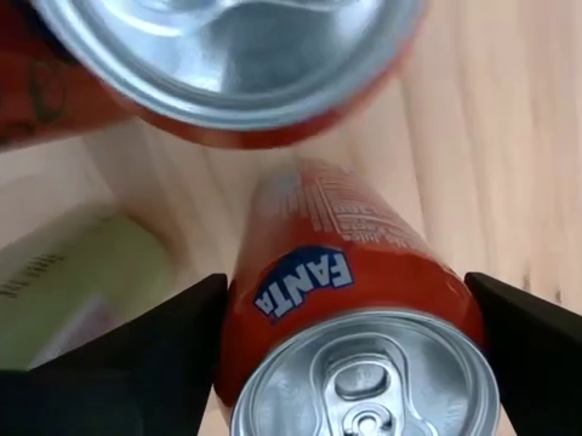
Depth-wise, the point at column 120, row 198 exceeds the orange Fanta can at column 342, row 317 by 11.4 cm.
Between the point at column 580, row 53 and the point at column 232, row 363, the more distant from the lens is the point at column 580, row 53.
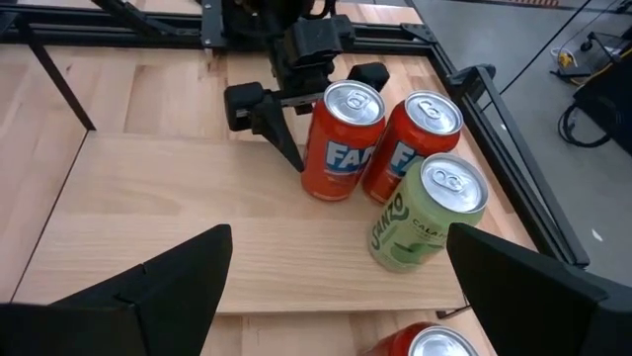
Depth-wise, the point at column 61, row 59 exceeds the shelf board at column 197, row 218 by 15.3 cm.
Between the point at column 153, row 252 and the point at column 561, row 119, the more distant from the lens is the point at column 561, row 119.
